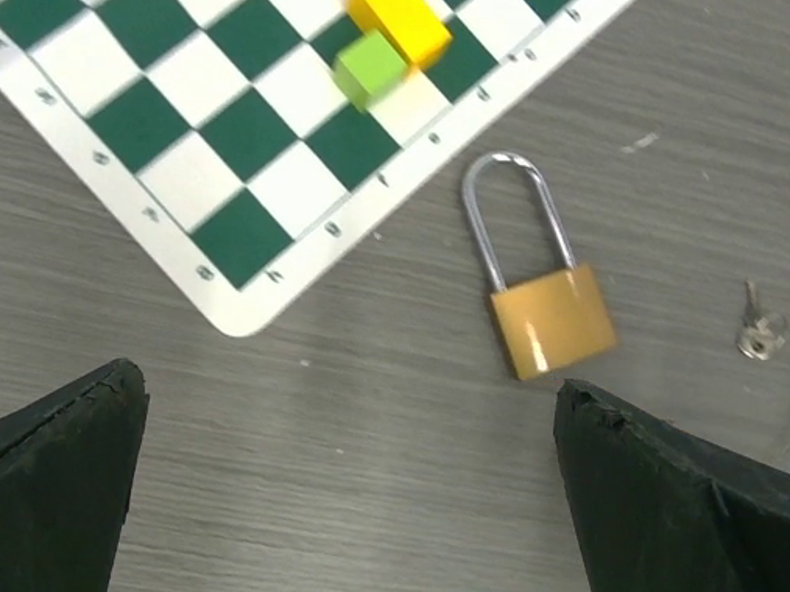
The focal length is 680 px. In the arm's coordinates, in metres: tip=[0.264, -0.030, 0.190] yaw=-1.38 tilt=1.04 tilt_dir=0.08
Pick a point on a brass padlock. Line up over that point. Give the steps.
Brass padlock: pixel (553, 320)
Going straight down, the gripper lands at: (294, 402)
Gap right in the image ≈ 0.126 m
Gap up in the image ≈ 0.040 m
Image right, in the arm's axes = (cos(yaw), sin(yaw)) = (cos(-1.38), sin(-1.38)) = (0.190, -0.982)
Image up, in the arm's axes = (-sin(yaw), cos(yaw)) = (0.982, 0.190)
Move = gap right × image right + gap up × image up = 0.126 × (0.190, -0.982) + 0.040 × (0.982, 0.190) = (0.063, -0.116) m
Goal = tip + move = (0.264, -0.030) + (0.063, -0.116) = (0.327, -0.146) m
Length of the move = √(0.063² + (-0.116)²) = 0.132 m
Lined up before moving (within 0.02 m)? 0.132 ≥ 0.02, so no
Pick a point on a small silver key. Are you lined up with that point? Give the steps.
Small silver key: pixel (764, 329)
Going straight down, the gripper lands at: (294, 402)
Gap right in the image ≈ 0.256 m
Gap up in the image ≈ 0.038 m
Image right, in the arm's axes = (cos(yaw), sin(yaw)) = (cos(-1.38), sin(-1.38)) = (0.190, -0.982)
Image up, in the arm's axes = (-sin(yaw), cos(yaw)) = (0.982, 0.190)
Move = gap right × image right + gap up × image up = 0.256 × (0.190, -0.982) + 0.038 × (0.982, 0.190) = (0.086, -0.244) m
Goal = tip + move = (0.264, -0.030) + (0.086, -0.244) = (0.350, -0.274) m
Length of the move = √(0.086² + (-0.244)²) = 0.259 m
Lined up (within 0.02 m)? 0.259 ≥ 0.02, so no
